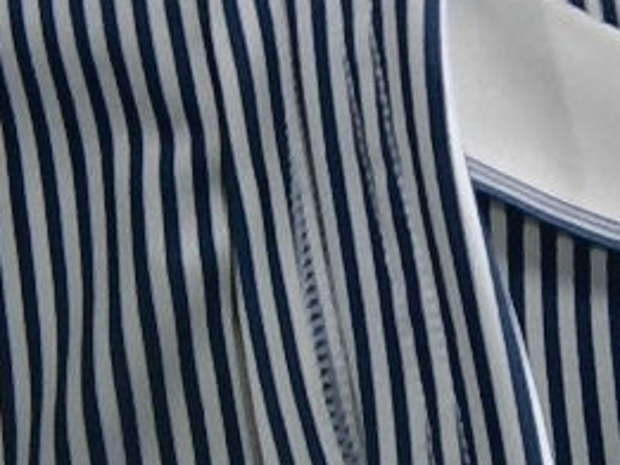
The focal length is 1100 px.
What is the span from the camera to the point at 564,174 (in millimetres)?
203

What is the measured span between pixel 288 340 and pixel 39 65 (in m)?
0.074

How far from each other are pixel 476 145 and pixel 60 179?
0.080m

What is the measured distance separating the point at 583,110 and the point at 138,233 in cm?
8.7

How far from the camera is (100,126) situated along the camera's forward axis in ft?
0.720

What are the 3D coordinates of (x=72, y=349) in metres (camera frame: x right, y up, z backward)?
(-0.044, -0.022, -0.207)

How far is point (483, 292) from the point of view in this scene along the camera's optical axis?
0.190m

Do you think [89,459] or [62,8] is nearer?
[89,459]

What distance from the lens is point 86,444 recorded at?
0.201m

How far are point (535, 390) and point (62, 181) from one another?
9.9 centimetres

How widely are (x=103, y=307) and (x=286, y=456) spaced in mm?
45

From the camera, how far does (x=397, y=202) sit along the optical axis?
0.196 metres

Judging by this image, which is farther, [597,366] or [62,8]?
[62,8]

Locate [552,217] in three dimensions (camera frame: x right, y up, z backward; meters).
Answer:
(0.045, 0.003, -0.199)

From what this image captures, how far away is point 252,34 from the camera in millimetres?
216

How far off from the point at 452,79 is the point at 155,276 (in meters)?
0.067

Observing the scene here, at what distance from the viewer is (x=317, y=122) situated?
0.681 feet

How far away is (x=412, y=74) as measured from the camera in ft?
0.648

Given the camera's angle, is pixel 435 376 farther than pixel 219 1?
No

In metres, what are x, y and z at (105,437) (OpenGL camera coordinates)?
(-0.037, -0.037, -0.201)

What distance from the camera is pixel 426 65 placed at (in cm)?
19.7
